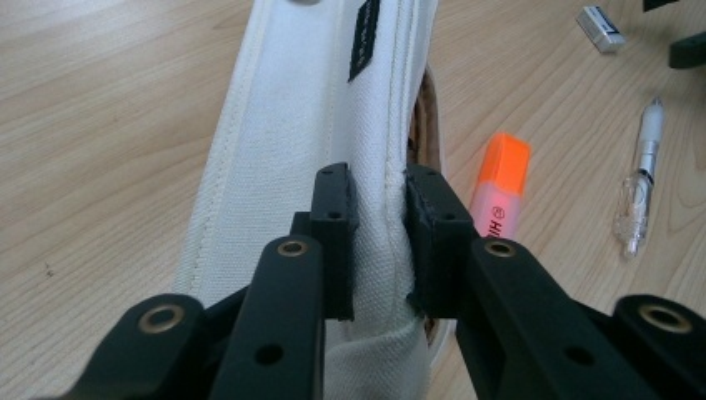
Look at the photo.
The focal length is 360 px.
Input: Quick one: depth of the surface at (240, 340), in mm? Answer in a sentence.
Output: The distance from the camera to the surface at (240, 340) is 53 mm.
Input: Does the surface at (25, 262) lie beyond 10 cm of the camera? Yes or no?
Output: yes
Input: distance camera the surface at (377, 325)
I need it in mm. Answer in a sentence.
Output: The distance from the camera to the surface at (377, 325) is 90 mm.
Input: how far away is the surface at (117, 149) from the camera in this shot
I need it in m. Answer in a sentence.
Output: Measured from the camera, the surface at (117, 149) is 0.176 m away.
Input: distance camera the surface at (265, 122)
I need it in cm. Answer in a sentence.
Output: The range from the camera to the surface at (265, 122) is 19.4 cm.
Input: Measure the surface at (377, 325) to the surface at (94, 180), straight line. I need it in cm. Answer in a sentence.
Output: The segment joining the surface at (377, 325) and the surface at (94, 180) has a length of 15.3 cm.
